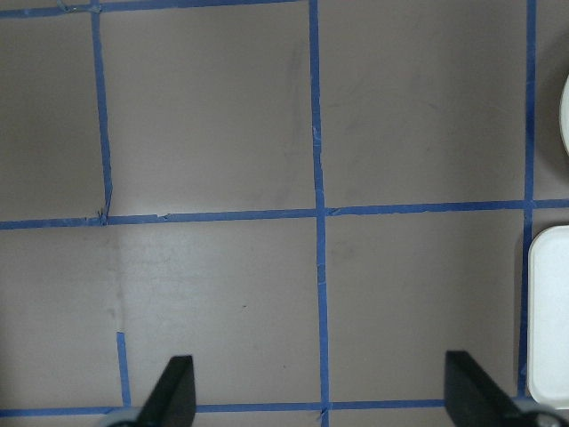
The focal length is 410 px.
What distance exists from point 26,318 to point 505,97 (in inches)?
24.49

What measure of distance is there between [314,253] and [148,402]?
14.95 inches

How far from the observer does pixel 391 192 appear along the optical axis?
0.477m

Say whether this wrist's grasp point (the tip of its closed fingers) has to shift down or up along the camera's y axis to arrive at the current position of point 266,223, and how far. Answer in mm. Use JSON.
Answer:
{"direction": "up", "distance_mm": 46}

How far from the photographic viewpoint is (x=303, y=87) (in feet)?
1.527

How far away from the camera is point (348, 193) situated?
478 millimetres

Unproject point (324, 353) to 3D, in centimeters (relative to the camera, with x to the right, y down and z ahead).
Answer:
(4.6, 17.0, 50.2)

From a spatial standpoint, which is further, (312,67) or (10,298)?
(10,298)

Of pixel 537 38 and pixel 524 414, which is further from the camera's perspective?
pixel 537 38

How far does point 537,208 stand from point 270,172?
310 millimetres

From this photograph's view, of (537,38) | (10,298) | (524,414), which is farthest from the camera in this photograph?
(10,298)

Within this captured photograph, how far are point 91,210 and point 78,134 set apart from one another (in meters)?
0.088

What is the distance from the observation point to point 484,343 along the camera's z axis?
496 millimetres

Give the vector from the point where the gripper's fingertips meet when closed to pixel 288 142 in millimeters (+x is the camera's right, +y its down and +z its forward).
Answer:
(-9, -139, 313)

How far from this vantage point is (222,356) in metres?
0.505

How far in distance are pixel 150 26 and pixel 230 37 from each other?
9.1 cm

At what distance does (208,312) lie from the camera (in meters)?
0.499

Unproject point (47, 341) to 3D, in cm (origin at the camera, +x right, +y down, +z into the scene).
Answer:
(-29.4, 15.7, 50.8)

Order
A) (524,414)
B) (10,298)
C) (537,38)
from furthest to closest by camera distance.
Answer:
1. (10,298)
2. (537,38)
3. (524,414)

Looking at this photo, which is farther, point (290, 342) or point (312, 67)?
point (290, 342)

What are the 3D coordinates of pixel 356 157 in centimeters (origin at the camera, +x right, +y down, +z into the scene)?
(8.1, -6.4, 47.3)

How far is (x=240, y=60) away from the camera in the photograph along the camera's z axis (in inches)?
18.25

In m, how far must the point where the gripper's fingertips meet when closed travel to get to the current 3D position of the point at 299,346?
0.357

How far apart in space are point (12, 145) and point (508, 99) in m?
0.571

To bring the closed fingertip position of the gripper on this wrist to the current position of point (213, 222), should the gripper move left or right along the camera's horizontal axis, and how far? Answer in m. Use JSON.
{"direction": "left", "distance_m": 0.097}

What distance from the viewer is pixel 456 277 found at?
487mm

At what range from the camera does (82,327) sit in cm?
50.5
